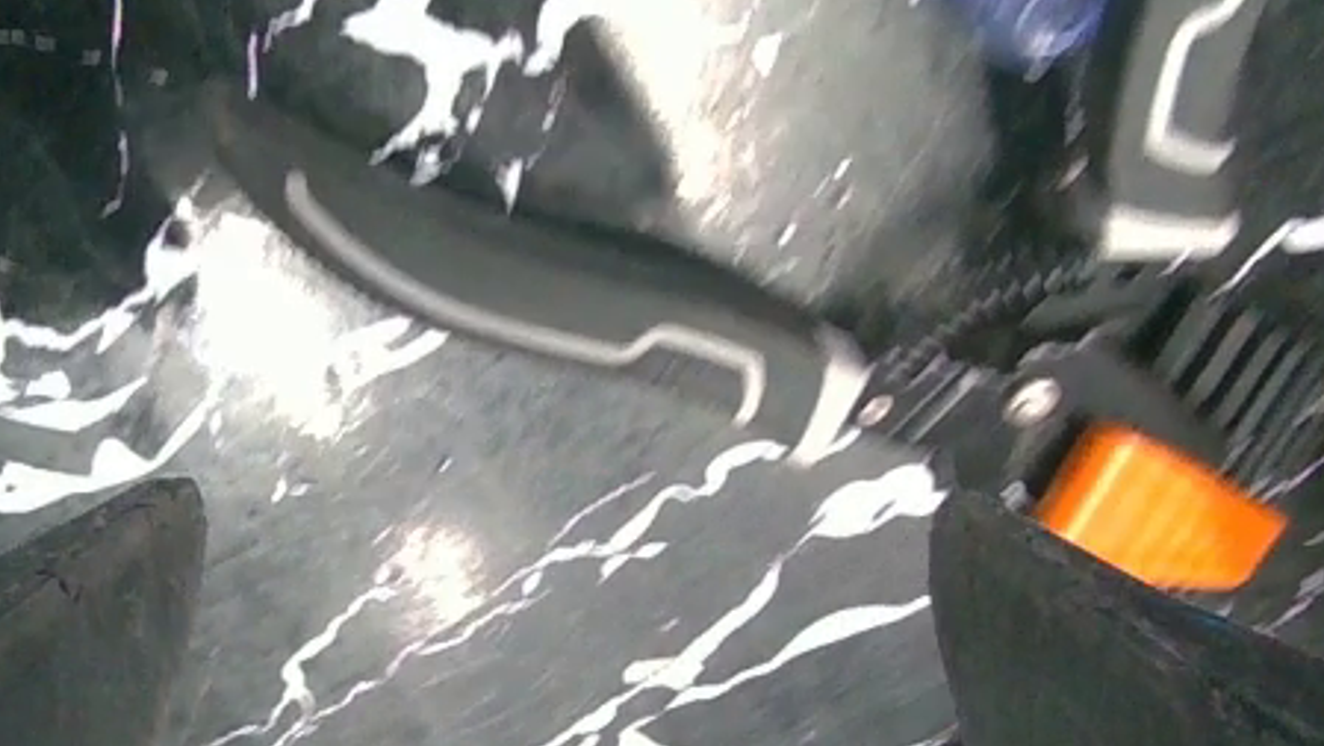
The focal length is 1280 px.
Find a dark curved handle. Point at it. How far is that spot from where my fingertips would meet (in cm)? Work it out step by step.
Where the fingertips would meet: pixel (558, 515), depth ~ 14.9 cm
Dark curved handle: pixel (588, 299), depth ~ 16.9 cm
Forward = object depth - fingertip depth = 16.9 - 14.9 = 2.0 cm
Right of the fingertips ~ 0.4 cm
Down from the fingertips ~ -2.6 cm
Straight-line distance = sqrt(forward**2 + right**2 + down**2) = sqrt(2.0**2 + 0.4**2 + (-2.6)**2) = 3.3 cm
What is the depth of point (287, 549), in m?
0.193
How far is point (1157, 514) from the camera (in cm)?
22.3
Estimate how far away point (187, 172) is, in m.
0.160
